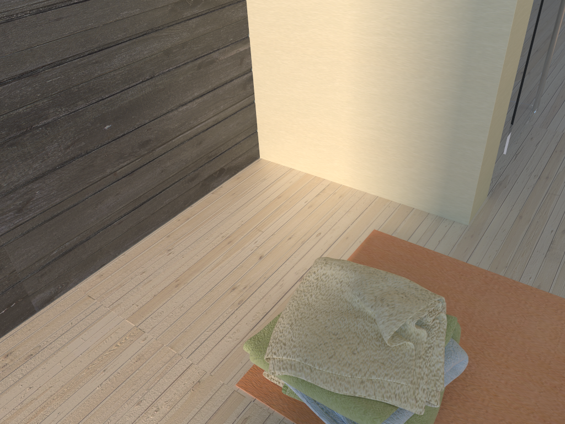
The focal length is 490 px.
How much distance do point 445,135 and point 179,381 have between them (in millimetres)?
1046

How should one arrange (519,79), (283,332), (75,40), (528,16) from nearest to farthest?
(283,332) < (75,40) < (528,16) < (519,79)

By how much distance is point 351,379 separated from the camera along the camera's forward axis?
3.26 feet

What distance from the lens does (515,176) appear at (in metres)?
1.85

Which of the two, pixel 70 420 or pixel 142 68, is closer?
pixel 70 420

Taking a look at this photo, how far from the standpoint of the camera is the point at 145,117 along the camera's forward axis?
1498mm

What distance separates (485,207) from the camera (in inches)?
67.0

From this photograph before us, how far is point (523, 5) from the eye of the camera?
1.28 m

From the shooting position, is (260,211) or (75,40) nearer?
(75,40)

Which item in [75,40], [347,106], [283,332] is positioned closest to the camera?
[283,332]

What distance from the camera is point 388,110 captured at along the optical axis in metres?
1.59

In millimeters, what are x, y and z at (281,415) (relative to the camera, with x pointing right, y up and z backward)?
(-3, -460, -1104)

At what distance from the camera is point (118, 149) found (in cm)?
145

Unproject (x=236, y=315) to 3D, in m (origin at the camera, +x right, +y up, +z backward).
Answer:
(-0.13, -0.29, -1.36)

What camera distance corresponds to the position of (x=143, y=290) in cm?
145

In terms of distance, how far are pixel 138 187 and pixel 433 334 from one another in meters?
1.00

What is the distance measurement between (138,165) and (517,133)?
59.8 inches

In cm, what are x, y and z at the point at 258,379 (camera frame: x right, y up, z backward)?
(-6, -40, -118)

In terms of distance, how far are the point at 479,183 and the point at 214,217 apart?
0.89 m

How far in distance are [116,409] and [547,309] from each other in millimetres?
1129

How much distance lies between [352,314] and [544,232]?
84 cm

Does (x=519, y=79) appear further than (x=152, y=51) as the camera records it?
Yes

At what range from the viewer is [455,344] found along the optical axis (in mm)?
1113
